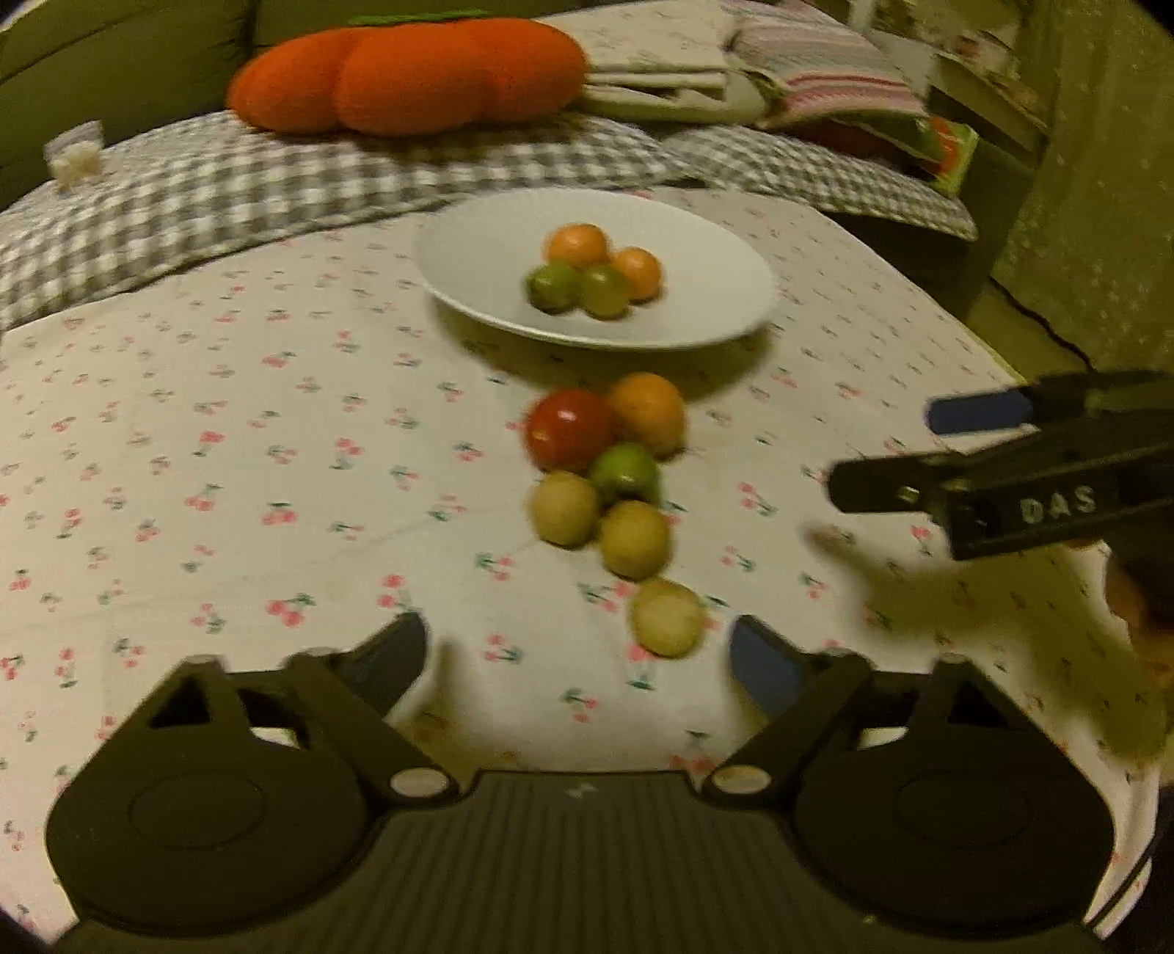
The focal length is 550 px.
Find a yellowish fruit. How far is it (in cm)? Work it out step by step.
Location: (633, 531)
Endpoints: (599, 546), (670, 534)
Size in pixels = √((670 - 599)² + (546 - 534)²) = 72 px
True size ≈ 2.5 cm
Depth = focal length · true size / size in pixels = 550 · 2.5 / 72 = 19.1 cm
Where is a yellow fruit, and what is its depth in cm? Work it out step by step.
Location: (646, 402)
Endpoints: (635, 374), (668, 455)
Size in pixels = √((668 - 635)² + (455 - 374)²) = 87 px
True size ≈ 3.7 cm
Depth = focal length · true size / size in pixels = 550 · 3.7 / 87 = 23.4 cm
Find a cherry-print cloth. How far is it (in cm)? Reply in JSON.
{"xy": [258, 455], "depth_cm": 21.7}
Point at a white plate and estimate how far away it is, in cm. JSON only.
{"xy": [478, 249], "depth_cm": 30.8}
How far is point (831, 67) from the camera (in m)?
0.529
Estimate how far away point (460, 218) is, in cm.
31.4
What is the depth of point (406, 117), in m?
0.344
